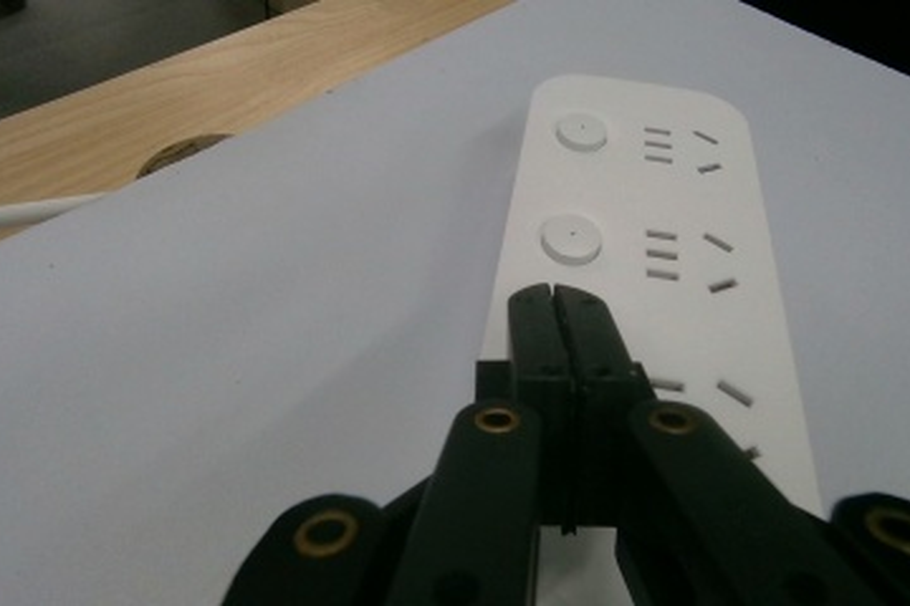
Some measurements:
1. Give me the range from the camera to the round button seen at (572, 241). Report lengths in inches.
5
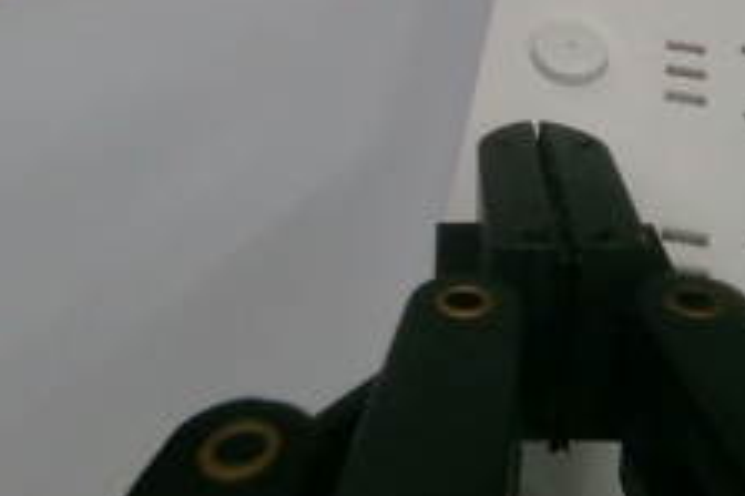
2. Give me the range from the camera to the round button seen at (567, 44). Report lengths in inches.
5
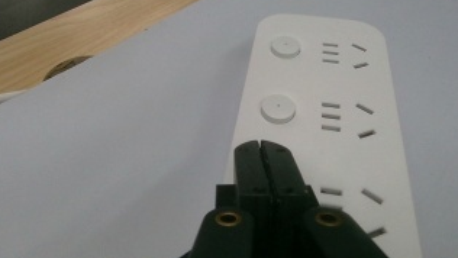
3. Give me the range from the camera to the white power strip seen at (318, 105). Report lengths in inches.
5
